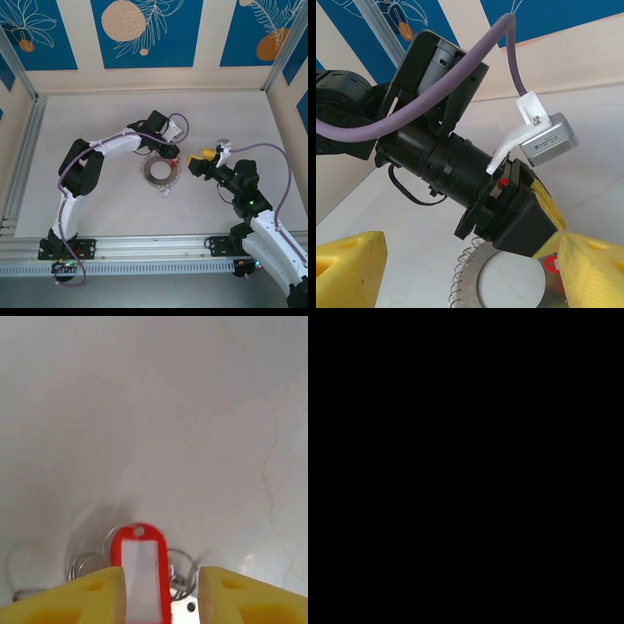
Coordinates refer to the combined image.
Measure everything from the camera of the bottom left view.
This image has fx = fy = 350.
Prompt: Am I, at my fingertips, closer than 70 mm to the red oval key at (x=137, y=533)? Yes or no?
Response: yes

